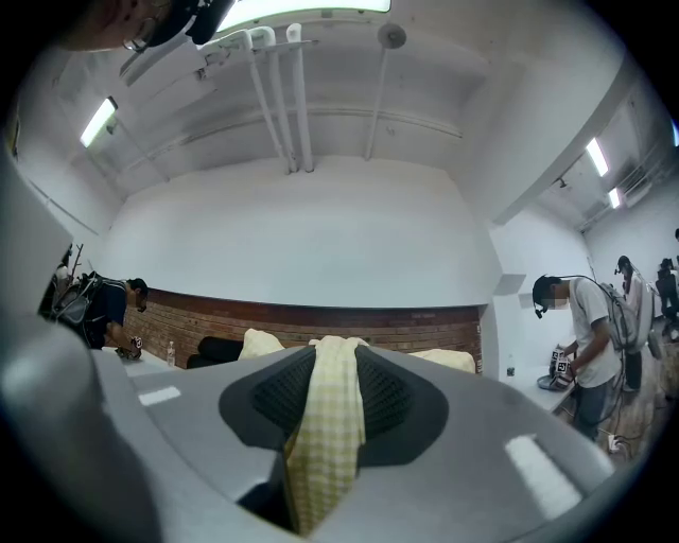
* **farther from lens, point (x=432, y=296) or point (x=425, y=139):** point (x=425, y=139)
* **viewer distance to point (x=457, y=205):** 142 cm
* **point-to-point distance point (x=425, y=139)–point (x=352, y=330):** 207 cm
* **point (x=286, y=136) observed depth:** 114 cm
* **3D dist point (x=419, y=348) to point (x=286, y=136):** 210 cm
